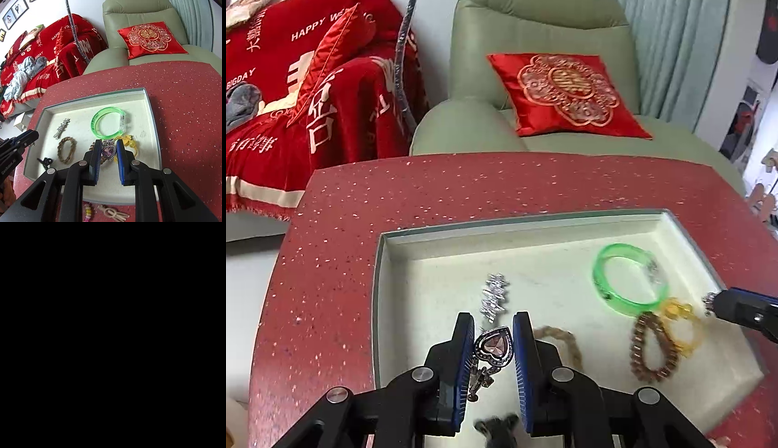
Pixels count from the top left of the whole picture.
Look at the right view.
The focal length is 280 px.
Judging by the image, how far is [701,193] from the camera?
0.40 meters

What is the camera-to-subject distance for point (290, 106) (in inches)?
30.44

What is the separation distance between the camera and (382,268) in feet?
0.62

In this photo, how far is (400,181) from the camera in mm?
320

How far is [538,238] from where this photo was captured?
0.830 ft

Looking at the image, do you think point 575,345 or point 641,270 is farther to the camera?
point 641,270

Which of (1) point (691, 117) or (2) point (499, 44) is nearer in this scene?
(2) point (499, 44)

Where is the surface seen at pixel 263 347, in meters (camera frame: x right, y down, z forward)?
(-0.197, 0.096, 0.150)

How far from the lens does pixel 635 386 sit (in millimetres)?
163

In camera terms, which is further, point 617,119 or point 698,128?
point 698,128

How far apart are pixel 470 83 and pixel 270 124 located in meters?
0.70

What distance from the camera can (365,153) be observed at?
61.3 centimetres

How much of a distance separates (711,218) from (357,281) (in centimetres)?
47.4

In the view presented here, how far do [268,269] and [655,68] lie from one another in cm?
177.7

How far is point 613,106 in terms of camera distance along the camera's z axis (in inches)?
29.38

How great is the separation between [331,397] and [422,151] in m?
0.49

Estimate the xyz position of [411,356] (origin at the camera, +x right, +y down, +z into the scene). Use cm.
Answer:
(-6.3, 9.0, 17.0)
